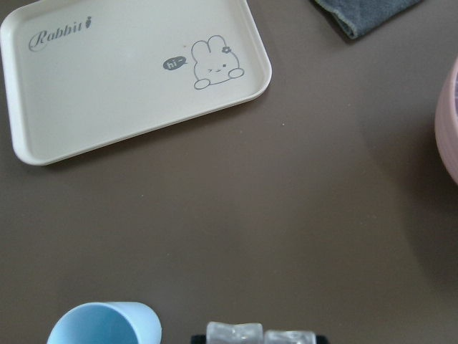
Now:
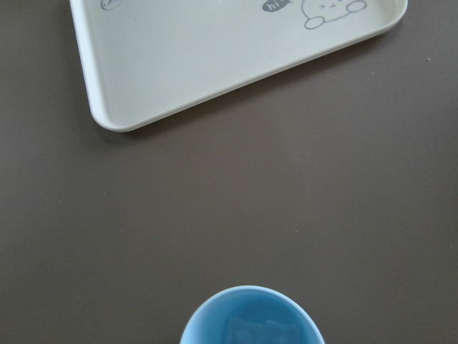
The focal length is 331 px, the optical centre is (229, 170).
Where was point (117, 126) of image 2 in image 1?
[34, 160]
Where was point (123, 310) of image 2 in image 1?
[30, 312]
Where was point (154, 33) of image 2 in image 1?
[72, 78]
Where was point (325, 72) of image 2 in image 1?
[205, 127]
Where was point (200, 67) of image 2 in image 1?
[108, 114]
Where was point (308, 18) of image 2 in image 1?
[197, 80]
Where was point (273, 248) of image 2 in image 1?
[148, 268]
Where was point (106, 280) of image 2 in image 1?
[19, 288]
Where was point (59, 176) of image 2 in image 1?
out of view
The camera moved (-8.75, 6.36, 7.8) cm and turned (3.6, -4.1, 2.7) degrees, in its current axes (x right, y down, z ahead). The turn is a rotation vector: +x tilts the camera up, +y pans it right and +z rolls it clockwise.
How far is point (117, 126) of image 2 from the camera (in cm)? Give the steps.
In image 1: (34, 160)
Lens distortion: small
Without the rotation = (34, 160) rotated by (-3.6, 4.1, -2.7) degrees = (65, 189)
Shift in y = 189 − 126 = 63 px
Pixels from centre = 189 − 170 = 19 px
Depth = (focal length × move down − pixels from centre × move ahead) / shift = (331 × 6.36 − 19 × 7.8) / 63 = (2105.16 − 148.2) / 63 = 1956.96 / 63 = 31.1 cm
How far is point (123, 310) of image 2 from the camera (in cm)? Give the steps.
In image 1: (30, 312)
Lens distortion: small
Without the rotation = (30, 312) rotated by (-3.6, 4.1, -2.7) degrees = (63, 340)
Shift in x = 63 − 123 = -60 px
Pixels from centre = 63 − 229 = -166 px
Depth = (focal length × move right − pixels from centre × move ahead) / shift = (331 × (-8.75) − (-166) × 7.8) / (-60) = (-2896.25 − (-1294.8)) / (-60) = -1601.45 / (-60) = 26.7 cm
